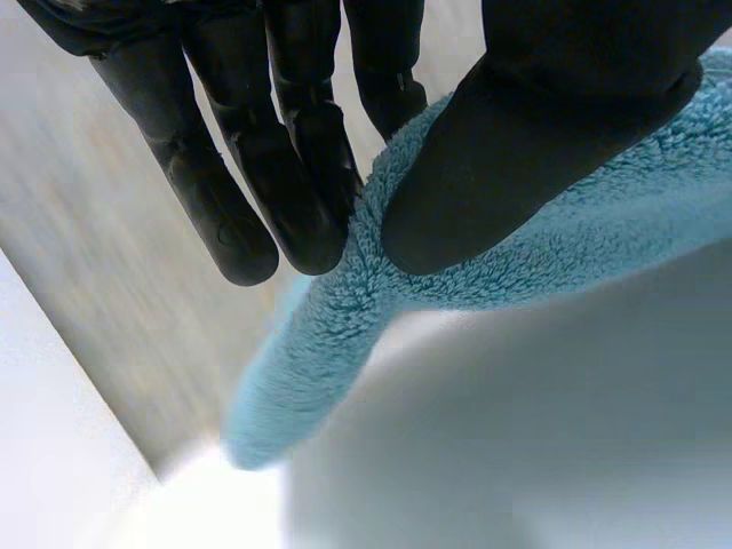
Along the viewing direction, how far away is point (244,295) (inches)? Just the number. 24.5
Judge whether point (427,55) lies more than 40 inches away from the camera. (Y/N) N
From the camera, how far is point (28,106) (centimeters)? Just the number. 56.0
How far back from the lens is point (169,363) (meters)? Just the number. 0.619
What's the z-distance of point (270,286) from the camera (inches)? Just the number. 24.7
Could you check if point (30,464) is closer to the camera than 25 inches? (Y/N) Y
